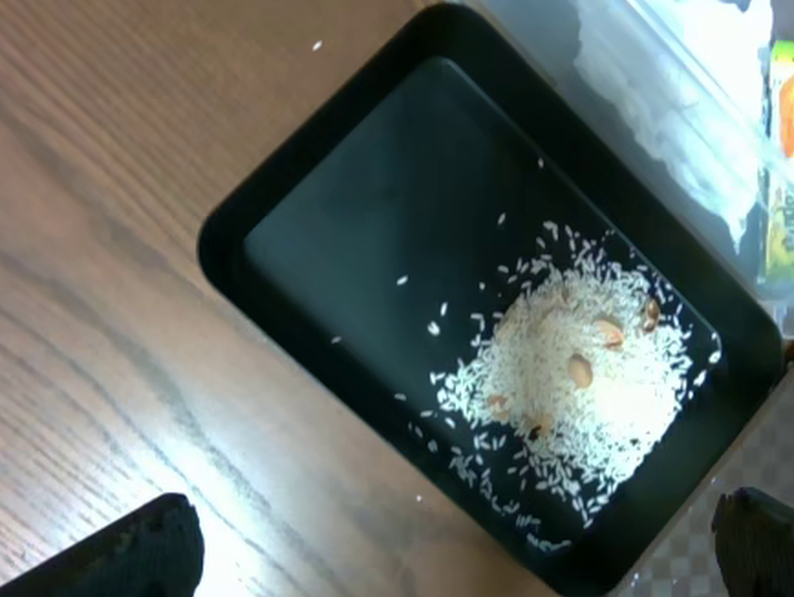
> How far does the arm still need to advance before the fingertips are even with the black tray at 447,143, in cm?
Approximately 26.9 centimetres.
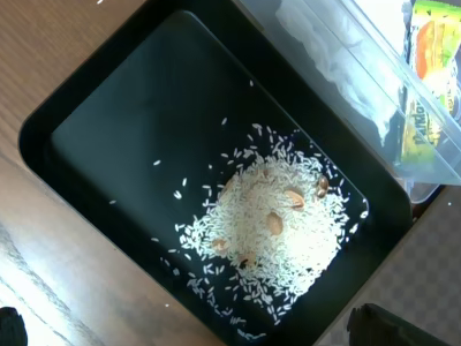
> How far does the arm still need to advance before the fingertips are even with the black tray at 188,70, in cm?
Approximately 25.1 centimetres.
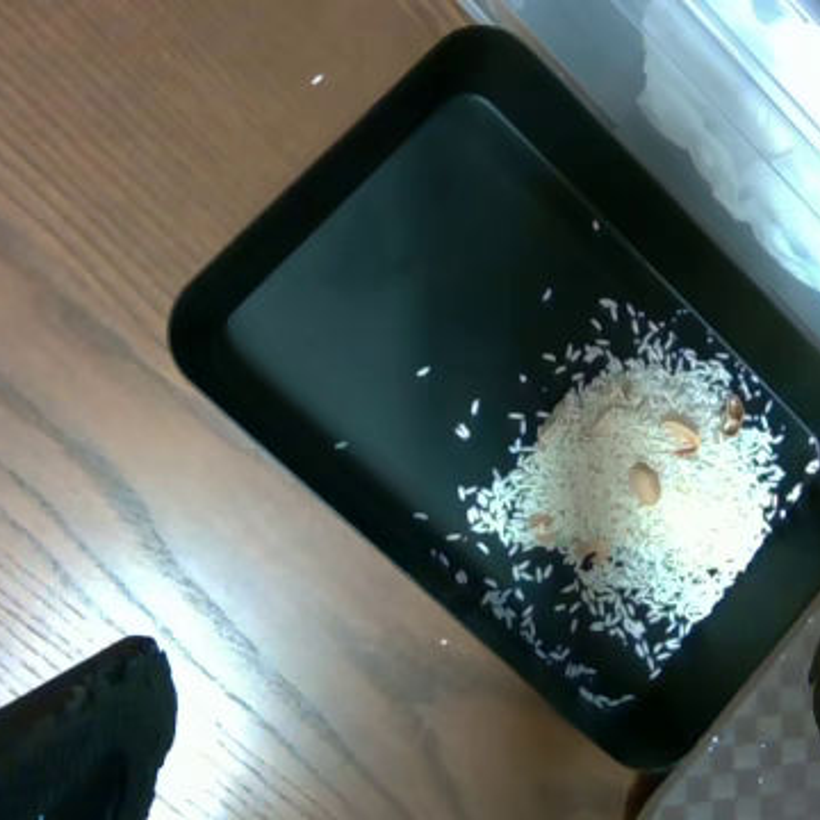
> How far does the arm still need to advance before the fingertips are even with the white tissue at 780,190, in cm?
Approximately 25.0 centimetres.
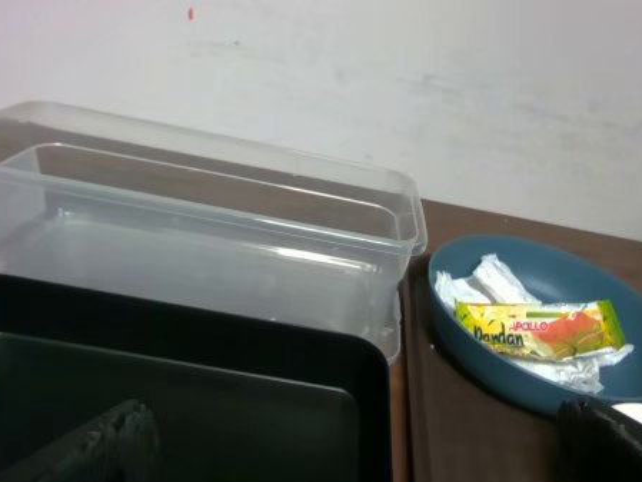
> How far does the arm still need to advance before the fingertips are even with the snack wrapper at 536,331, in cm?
Approximately 23.7 centimetres.
